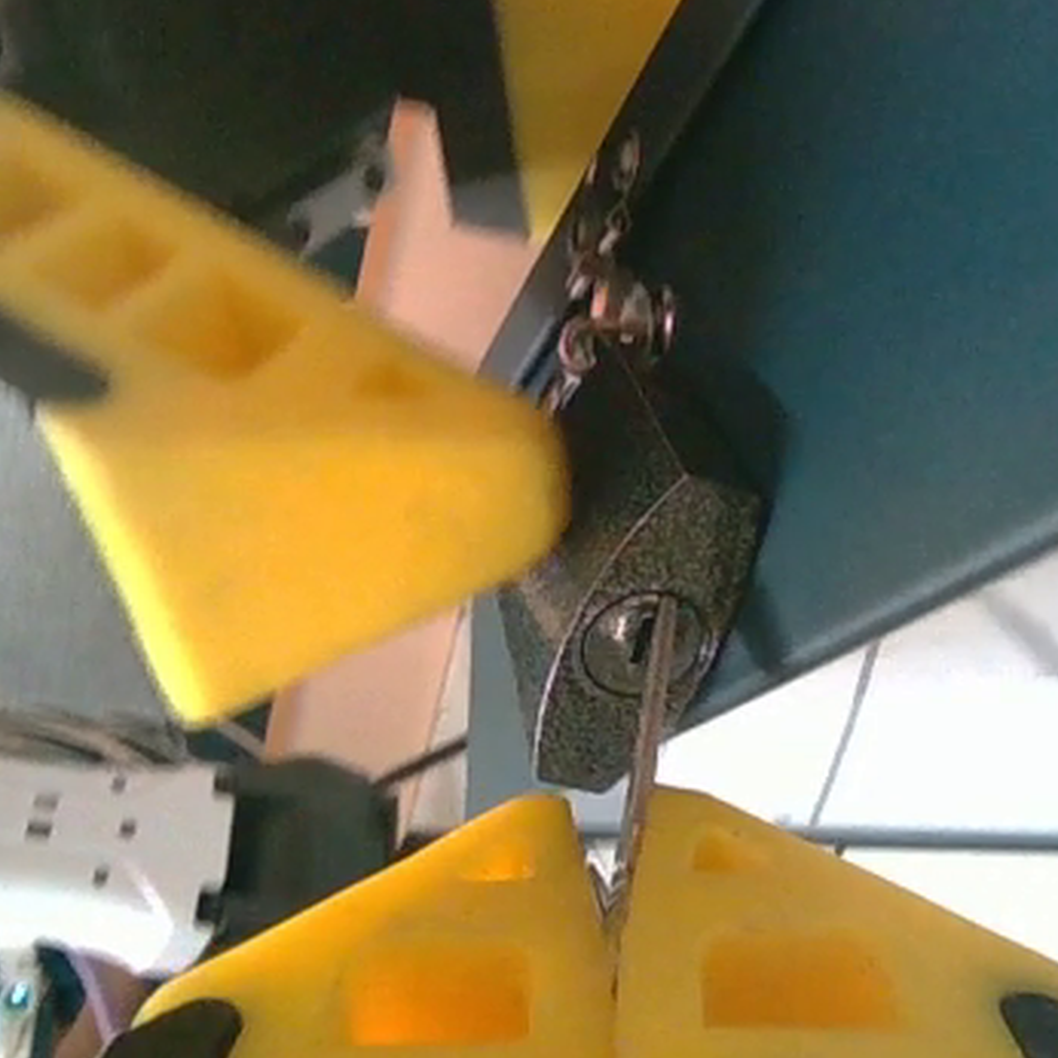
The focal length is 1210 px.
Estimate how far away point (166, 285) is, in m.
0.099
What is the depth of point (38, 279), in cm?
9.6
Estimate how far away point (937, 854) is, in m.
0.275
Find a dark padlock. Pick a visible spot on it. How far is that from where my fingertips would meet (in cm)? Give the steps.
Where the fingertips would meet: pixel (609, 868), depth ≈ 9.3 cm
Dark padlock: pixel (662, 503), depth ≈ 9.5 cm
Forward = object depth - fingertip depth = 9.5 - 9.3 = 0.2 cm
Right of the fingertips ≈ 0.4 cm
Down from the fingertips ≈ -2.8 cm
Total distance = √(forward² + right² + down²) = √(0.2² + 0.4² + (-2.8)²) = 2.8 cm
